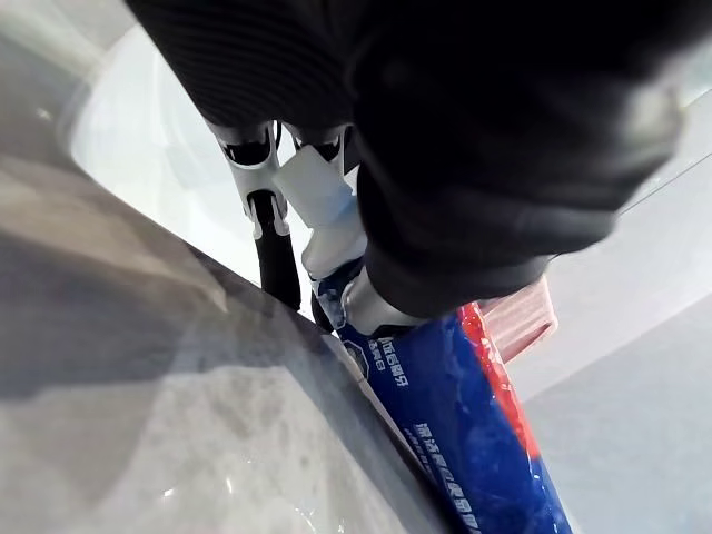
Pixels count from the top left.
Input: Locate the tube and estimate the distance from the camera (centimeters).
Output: (467, 434), 9.9cm
